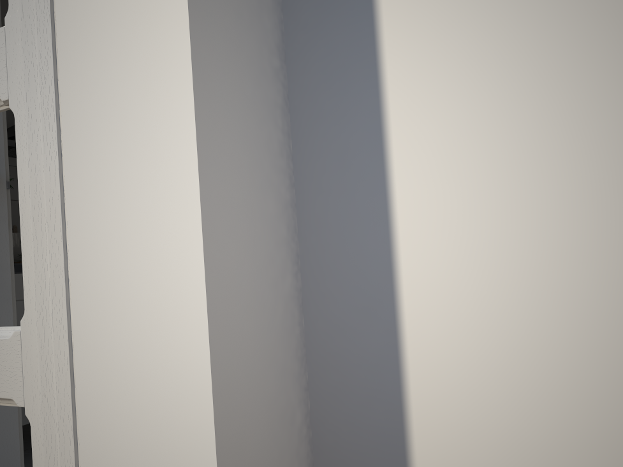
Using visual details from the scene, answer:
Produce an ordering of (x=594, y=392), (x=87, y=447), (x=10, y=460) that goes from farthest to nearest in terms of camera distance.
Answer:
(x=10, y=460), (x=87, y=447), (x=594, y=392)

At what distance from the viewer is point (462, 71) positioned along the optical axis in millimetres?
676

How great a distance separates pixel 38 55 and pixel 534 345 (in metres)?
0.69

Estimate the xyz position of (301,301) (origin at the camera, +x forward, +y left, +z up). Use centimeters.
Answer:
(76, 1, -9)

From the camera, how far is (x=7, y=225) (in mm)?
1685

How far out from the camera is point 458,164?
68cm

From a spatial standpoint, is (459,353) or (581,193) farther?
(459,353)

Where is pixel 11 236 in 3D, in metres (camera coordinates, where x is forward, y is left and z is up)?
(1.71, 0.91, -0.01)

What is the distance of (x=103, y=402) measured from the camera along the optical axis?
2.11ft

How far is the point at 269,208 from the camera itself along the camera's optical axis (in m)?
0.71

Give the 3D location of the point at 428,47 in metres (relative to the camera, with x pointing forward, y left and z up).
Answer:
(0.70, -0.14, 0.23)

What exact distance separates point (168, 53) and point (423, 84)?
302 mm

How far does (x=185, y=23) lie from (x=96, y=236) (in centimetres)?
26

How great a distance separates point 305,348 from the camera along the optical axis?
29.8 inches

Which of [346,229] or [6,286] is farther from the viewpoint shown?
[6,286]

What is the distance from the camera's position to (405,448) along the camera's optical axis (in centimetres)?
69

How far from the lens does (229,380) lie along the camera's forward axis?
0.60 metres

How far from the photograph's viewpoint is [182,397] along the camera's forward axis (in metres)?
0.59

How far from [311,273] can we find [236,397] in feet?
0.70

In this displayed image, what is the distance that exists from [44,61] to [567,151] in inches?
24.5

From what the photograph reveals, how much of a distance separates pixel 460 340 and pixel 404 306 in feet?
0.26

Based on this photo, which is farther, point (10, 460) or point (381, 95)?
point (10, 460)

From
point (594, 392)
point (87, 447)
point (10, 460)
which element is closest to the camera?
point (594, 392)
